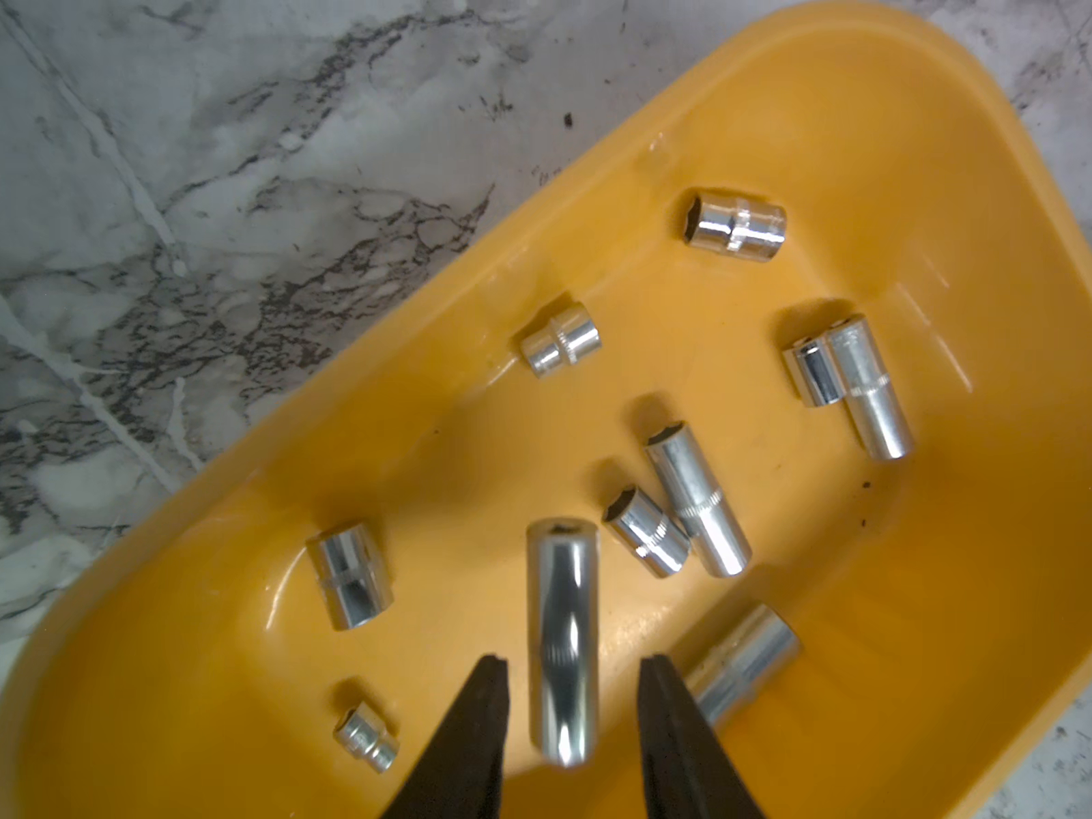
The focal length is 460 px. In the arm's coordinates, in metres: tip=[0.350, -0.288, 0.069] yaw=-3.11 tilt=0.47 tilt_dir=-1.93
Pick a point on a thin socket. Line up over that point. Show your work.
Thin socket: at (699, 501)
Where the gripper would land: (563, 675)
Error right in the picture ~ 0.051 m
Error up in the picture ~ 0.023 m
Picture right, in the arm's axes = (cos(yaw), sin(yaw)) = (cos(-3.11), sin(-3.11)) = (-1.000, -0.032)
Picture up, in the arm's axes = (-sin(yaw), cos(yaw)) = (0.032, -1.000)
Move = error right * picture right + error up * picture up = 0.051 * (-1.000, -0.032) + 0.023 * (0.032, -1.000) = (-0.050, -0.025) m
New position = tip + move = (0.350, -0.288) + (-0.050, -0.025) = (0.300, -0.313) m
Distance to move = sqrt((-0.050)**2 + (-0.025)**2) = 0.056 m
Already lined up (within 0.02 m)? 0.056 >= 0.02, so no
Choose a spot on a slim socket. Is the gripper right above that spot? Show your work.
Slim socket: at (758, 646)
Where the gripper would land: (563, 675)
Error right in the picture ~ 0.071 m
Error up in the picture ~ -0.022 m (measured in the arm's xy plane; from this camera angle, the point appears above the landing spot)
Picture right, in the arm's axes = (cos(yaw), sin(yaw)) = (cos(-3.11), sin(-3.11)) = (-1.000, -0.032)
Picture up, in the arm's axes = (-sin(yaw), cos(yaw)) = (0.032, -1.000)
Move = error right * picture right + error up * picture up = 0.071 * (-1.000, -0.032) + (-0.022) * (0.032, -1.000) = (-0.072, 0.020) m
New position = tip + move = (0.350, -0.288) + (-0.072, 0.020) = (0.278, -0.268) m
Distance to move = sqrt((-0.072)**2 + 0.020**2) = 0.075 m
Lined up (within 0.02 m)? 0.075 >= 0.02, so no
